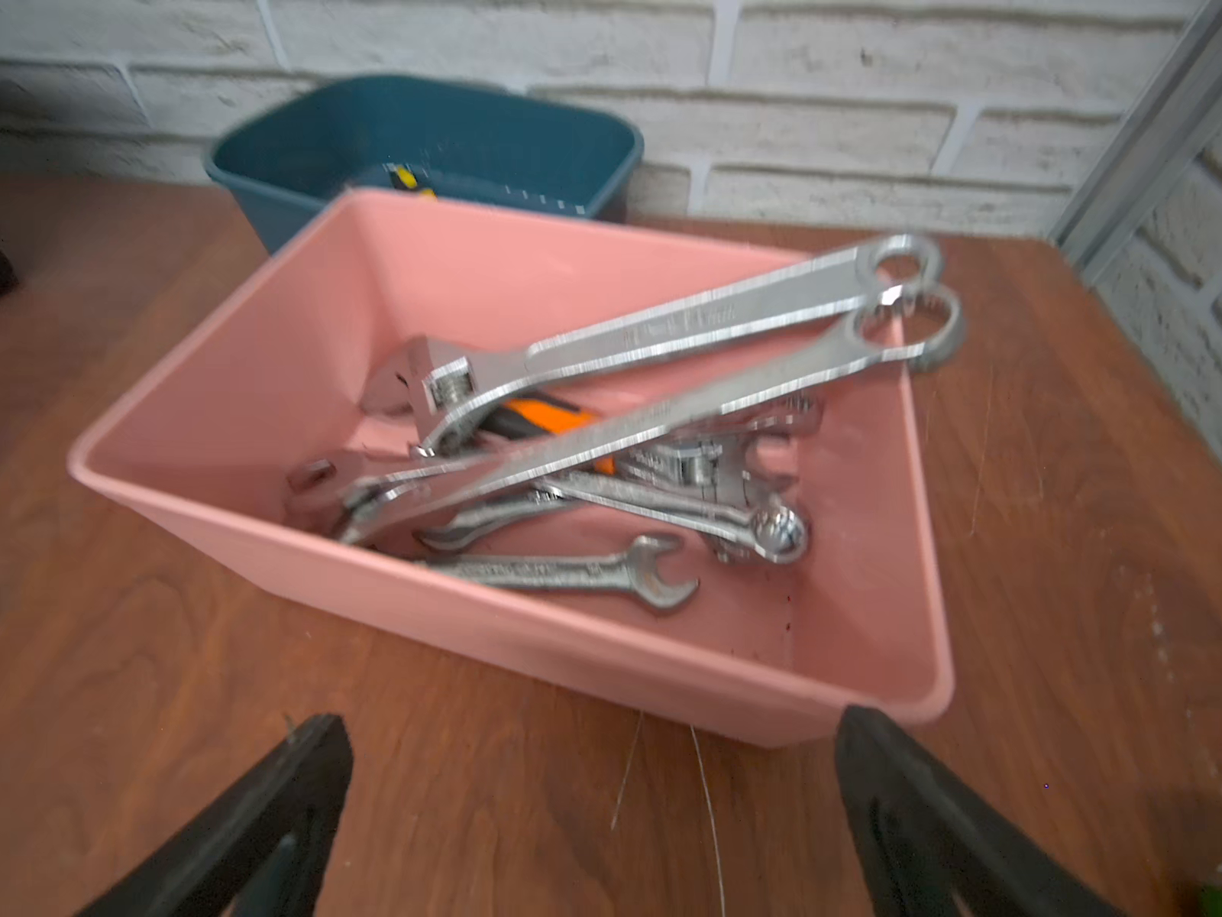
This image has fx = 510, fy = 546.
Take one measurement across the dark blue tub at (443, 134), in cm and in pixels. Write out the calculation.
True size ≈ 25.4 cm
Edges: (208, 174), (641, 135)
Apparent size = √((641 − 208)² + (174 − 135)²) = 435 px
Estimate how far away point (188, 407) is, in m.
0.177
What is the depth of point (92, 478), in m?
0.141
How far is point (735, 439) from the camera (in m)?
0.233
